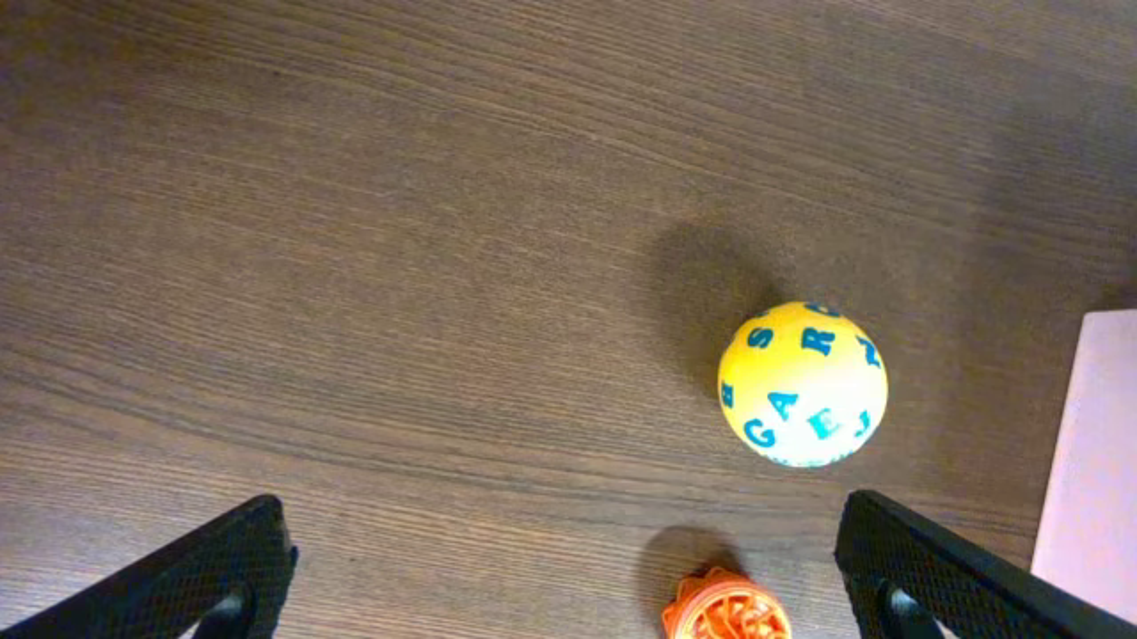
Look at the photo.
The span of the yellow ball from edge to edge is 62 millimetres.
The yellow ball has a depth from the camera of 211 millimetres.
